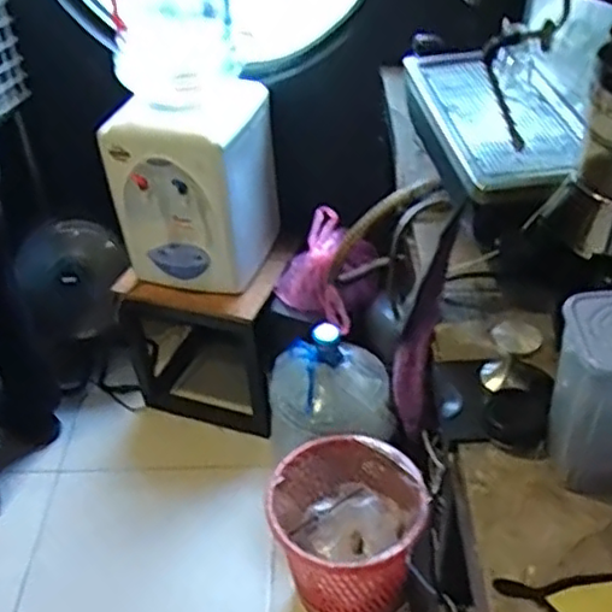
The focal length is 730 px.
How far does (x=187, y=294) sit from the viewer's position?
1884mm

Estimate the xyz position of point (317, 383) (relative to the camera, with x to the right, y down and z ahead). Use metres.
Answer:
(0.026, 0.176, 1.664)

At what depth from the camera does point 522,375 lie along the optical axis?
87.7 centimetres

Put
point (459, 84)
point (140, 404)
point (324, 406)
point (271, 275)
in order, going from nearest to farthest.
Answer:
point (459, 84) < point (324, 406) < point (271, 275) < point (140, 404)

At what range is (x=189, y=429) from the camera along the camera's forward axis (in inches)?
82.30

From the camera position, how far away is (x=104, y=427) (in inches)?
85.15

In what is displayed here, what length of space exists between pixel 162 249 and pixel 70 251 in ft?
1.427

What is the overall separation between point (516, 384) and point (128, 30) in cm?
117.0

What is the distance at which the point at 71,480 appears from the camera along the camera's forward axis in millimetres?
2026

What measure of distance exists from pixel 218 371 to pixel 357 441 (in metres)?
0.669

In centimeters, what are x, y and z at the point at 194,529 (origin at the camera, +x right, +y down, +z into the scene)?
(-29.9, 60.0, 194.0)

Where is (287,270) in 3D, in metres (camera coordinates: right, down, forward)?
(-0.047, -0.089, 1.845)

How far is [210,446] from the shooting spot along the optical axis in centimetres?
204.0

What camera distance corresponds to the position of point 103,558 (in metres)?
1.961

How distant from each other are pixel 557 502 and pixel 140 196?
125.4 centimetres

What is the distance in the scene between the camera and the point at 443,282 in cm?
98.5

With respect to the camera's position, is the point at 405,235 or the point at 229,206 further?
the point at 229,206

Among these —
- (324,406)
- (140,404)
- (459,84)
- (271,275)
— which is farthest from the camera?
(140,404)

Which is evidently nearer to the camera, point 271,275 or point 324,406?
point 324,406

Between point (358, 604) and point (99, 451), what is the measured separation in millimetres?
915

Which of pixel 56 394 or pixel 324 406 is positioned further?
pixel 56 394

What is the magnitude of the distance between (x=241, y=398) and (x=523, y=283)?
1.260 metres

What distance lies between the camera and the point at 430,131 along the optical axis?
1085mm
